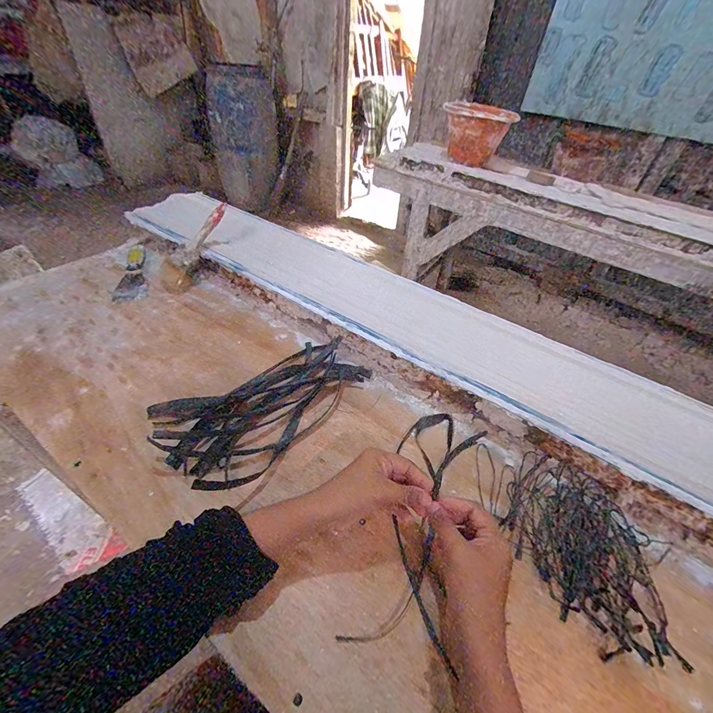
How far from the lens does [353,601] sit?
34.1 centimetres

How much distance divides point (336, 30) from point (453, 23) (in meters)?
0.747

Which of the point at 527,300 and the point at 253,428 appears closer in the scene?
the point at 253,428

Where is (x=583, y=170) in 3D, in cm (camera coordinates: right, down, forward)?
(86.2, -70.6, 129.4)

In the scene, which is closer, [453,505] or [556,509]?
[453,505]

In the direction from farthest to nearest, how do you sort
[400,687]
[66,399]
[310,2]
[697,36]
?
1. [310,2]
2. [697,36]
3. [66,399]
4. [400,687]

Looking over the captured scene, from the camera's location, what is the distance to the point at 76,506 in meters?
1.075

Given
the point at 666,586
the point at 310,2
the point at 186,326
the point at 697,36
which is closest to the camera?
the point at 666,586

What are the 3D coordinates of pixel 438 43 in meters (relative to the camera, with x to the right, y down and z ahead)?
(0.418, -1.596, 1.736)

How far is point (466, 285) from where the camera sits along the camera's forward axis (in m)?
2.324

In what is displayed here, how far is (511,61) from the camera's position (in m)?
1.756

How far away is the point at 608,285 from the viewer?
194.8cm

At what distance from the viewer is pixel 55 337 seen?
56.6 centimetres

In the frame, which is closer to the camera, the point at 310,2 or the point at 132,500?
the point at 132,500

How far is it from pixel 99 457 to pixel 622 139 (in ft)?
7.674

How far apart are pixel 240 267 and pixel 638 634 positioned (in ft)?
2.432

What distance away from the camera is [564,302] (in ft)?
6.840

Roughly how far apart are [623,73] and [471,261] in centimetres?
107.8

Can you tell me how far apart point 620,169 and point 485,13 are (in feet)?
3.232

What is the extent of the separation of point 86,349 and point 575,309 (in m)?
2.322

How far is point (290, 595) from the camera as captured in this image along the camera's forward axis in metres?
0.338

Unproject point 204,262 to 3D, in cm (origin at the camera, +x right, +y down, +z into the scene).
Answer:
(-30.9, -19.1, 69.0)

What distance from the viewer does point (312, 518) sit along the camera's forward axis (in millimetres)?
335
